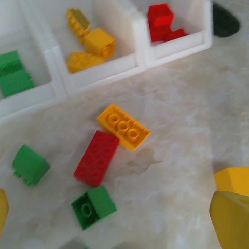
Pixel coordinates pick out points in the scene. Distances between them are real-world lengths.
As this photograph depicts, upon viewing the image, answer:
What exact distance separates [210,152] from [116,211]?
0.472ft

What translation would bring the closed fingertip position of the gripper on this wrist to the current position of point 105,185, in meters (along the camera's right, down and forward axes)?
(-0.016, 0.038, 0.150)

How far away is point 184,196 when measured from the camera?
247 millimetres

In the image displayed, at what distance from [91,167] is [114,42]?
0.647ft

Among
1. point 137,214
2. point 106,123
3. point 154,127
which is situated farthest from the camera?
point 154,127

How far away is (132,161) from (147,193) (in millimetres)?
43

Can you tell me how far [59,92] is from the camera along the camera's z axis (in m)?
0.254

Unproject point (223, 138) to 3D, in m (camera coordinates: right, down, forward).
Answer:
(0.135, 0.019, 0.290)

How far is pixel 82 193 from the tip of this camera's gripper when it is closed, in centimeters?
15.6

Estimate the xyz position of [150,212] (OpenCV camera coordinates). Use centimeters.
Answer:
(3.0, 10.1, 23.4)

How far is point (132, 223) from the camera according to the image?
0.743ft

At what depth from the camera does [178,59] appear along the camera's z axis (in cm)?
35.4

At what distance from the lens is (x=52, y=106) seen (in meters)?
0.287

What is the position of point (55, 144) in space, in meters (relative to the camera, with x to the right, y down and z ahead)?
(-0.091, 0.026, 0.261)

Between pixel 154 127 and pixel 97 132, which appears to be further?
pixel 154 127

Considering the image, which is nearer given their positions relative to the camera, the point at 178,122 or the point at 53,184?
the point at 53,184

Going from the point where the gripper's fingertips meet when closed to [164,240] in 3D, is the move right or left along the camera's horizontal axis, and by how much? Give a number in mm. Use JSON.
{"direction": "right", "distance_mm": 51}

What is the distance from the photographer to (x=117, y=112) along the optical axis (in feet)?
0.892

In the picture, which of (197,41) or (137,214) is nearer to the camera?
(137,214)

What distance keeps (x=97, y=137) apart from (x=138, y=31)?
15.1cm

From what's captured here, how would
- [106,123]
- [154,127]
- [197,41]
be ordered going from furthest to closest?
[197,41]
[154,127]
[106,123]

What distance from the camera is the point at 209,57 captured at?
0.362 m

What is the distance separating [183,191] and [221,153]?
0.076 m

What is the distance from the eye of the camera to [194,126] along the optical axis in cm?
29.4

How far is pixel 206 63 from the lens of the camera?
355 millimetres

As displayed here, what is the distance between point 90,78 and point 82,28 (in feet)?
0.354

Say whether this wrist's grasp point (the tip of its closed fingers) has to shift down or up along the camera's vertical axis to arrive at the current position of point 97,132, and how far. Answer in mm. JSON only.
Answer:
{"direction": "up", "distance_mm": 24}
